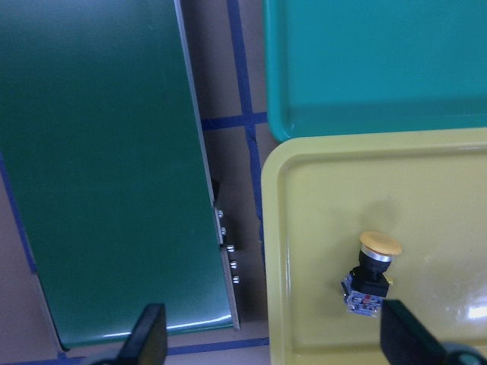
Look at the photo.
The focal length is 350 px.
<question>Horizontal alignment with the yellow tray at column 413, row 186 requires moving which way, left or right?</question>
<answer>Right</answer>
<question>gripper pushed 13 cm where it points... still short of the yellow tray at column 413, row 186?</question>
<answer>Yep</answer>
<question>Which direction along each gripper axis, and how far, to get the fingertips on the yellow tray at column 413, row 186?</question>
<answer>Right: 14.8 cm / up: 3.4 cm / forward: 18.3 cm</answer>
